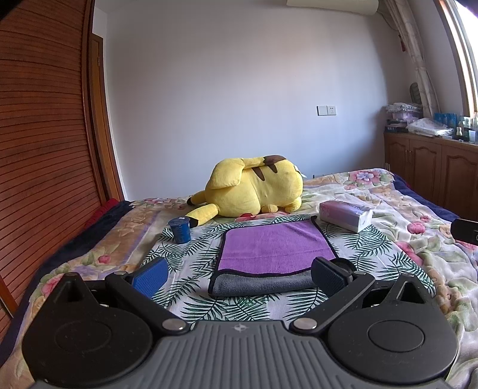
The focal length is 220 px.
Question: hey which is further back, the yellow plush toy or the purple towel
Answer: The yellow plush toy

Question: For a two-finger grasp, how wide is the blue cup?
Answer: 5.8 centimetres

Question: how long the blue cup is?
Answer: 8.2 centimetres

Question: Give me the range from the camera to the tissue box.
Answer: 60.5 centimetres

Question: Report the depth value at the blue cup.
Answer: 64.9 centimetres

